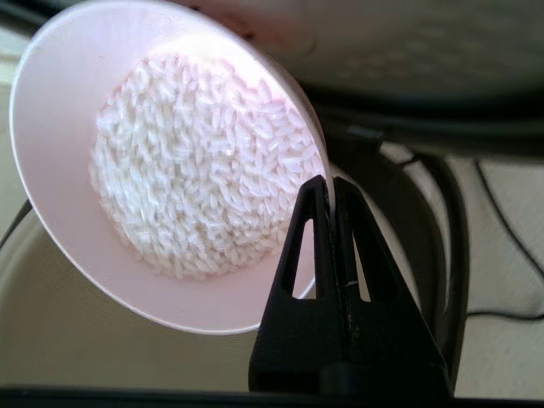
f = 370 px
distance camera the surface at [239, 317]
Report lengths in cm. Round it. About 16 cm.
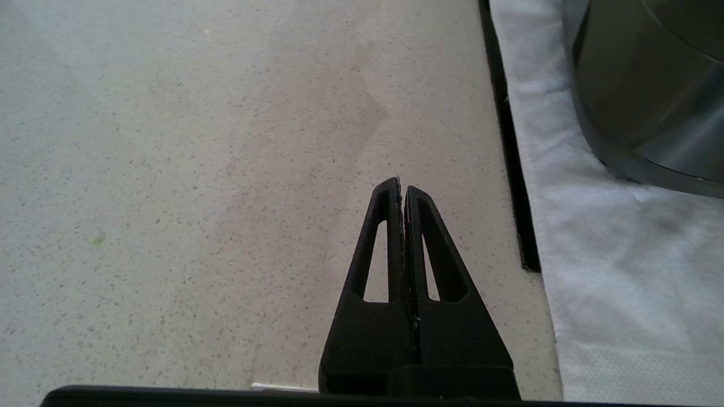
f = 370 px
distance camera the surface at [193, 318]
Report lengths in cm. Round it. About 28 cm.
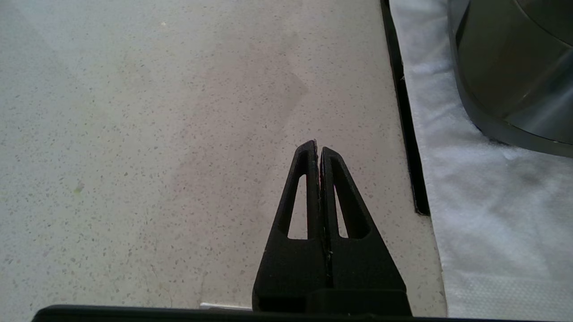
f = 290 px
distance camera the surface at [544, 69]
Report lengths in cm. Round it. About 24 cm.
